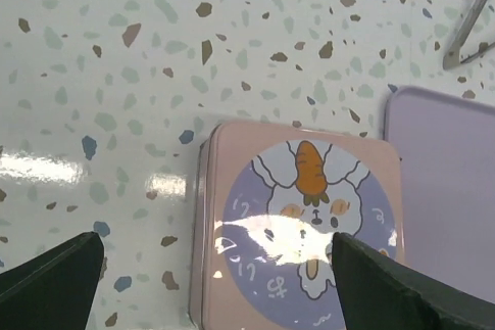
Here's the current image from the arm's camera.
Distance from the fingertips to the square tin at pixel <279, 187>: 0.191 meters.
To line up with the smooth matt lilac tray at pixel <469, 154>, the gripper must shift right.
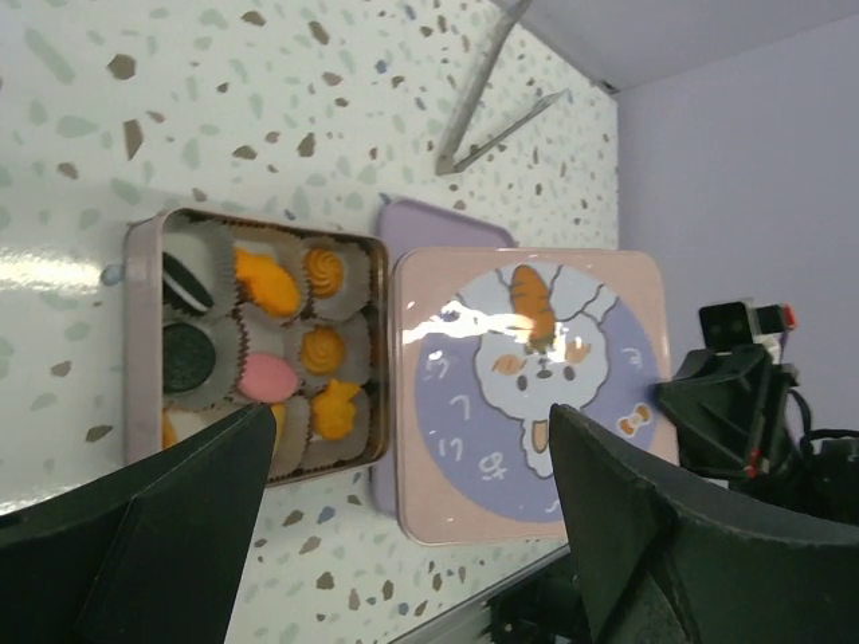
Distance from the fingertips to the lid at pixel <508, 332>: 0.179 meters.
